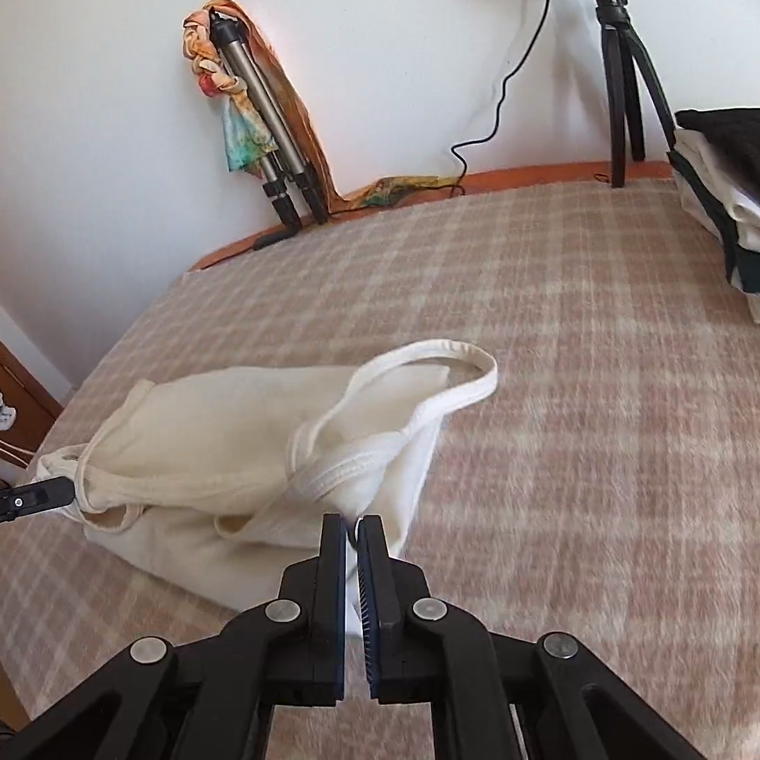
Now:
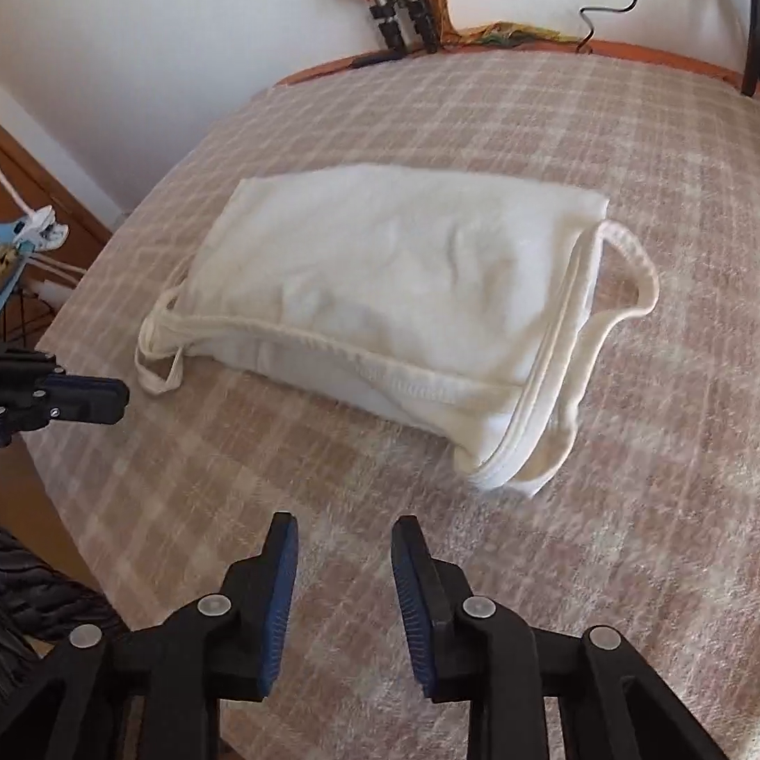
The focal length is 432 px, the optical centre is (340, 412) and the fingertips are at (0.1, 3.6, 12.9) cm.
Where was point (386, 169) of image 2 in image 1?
[264, 370]
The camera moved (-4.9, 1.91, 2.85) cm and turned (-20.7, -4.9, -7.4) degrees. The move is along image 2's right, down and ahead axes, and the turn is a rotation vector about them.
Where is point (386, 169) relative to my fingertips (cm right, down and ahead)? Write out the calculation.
In image 1: (264, 370)
Lens distortion: too large to triangulate
Depth ≈ 21.6 cm
Right of the camera ≈ 2.6 cm
Down from the camera ≈ -13.8 cm
Offset = (right, down, depth) - fingertips = (2.6, -13.8, 21.6) - (0.1, 3.6, 12.9) = (2.5, -17.4, 8.7) cm
Would closing now pinch that exact spot? no
